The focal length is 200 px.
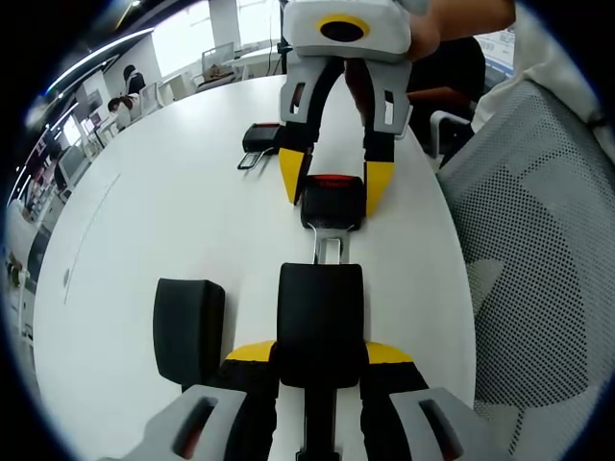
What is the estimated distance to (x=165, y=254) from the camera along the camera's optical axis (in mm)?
156

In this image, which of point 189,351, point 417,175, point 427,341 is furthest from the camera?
point 417,175

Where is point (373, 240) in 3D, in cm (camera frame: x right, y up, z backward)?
(4.7, 0.3, -16.1)

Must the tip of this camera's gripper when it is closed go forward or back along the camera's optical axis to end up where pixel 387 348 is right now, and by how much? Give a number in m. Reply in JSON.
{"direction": "back", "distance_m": 0.025}

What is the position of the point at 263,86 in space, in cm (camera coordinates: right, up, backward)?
(-13.3, 40.1, -39.2)

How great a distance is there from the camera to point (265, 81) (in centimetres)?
43.0

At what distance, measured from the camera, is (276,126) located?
0.214 m

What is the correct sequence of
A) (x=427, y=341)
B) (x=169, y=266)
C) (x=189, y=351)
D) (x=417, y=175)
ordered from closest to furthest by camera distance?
(x=189, y=351) < (x=427, y=341) < (x=169, y=266) < (x=417, y=175)

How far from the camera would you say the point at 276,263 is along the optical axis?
0.152m

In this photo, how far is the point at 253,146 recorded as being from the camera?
0.211 metres

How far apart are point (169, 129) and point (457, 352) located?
587 millimetres

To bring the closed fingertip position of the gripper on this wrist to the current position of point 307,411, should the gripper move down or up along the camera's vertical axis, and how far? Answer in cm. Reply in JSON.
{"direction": "down", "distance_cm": 4.6}

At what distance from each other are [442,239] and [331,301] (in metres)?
0.128

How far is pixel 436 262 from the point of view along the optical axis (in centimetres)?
15.0

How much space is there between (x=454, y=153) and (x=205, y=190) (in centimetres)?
29.1

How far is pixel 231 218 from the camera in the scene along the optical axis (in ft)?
0.571

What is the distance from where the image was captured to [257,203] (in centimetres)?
18.2

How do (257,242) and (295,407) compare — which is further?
(257,242)

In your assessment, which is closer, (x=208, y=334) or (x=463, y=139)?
(x=208, y=334)

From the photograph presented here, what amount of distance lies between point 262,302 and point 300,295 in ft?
0.154

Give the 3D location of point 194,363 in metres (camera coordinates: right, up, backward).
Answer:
(-0.073, -0.071, -0.090)

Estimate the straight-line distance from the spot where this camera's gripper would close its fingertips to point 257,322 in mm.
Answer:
47

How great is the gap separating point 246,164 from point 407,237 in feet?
0.610

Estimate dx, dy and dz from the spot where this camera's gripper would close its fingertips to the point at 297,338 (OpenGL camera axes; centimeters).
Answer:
(-1.3, 1.1, 2.1)

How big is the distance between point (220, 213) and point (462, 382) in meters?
0.258

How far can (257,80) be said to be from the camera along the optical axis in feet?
1.475
